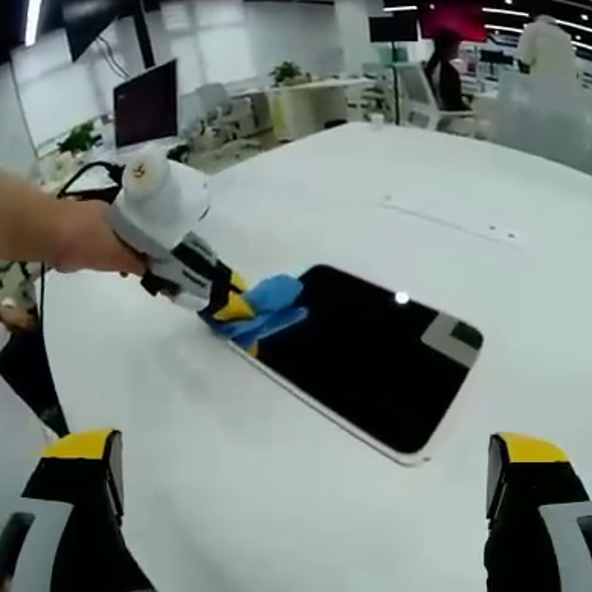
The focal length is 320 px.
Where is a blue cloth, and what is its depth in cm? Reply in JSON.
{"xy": [273, 299], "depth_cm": 34.0}
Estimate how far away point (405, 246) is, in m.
0.422
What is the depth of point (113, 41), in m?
2.591
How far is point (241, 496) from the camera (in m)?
0.208
